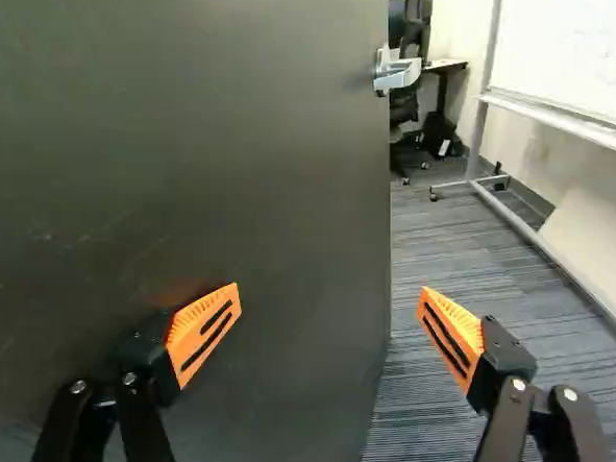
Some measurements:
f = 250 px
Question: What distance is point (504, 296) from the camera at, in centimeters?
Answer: ~109.7 cm

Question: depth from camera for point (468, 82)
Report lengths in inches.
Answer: ~84.1 in

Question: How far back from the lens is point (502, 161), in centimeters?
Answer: ~180.2 cm

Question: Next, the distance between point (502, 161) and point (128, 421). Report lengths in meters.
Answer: ~2.366 m

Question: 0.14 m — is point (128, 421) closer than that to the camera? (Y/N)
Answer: Y

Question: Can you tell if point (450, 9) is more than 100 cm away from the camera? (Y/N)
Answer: Y

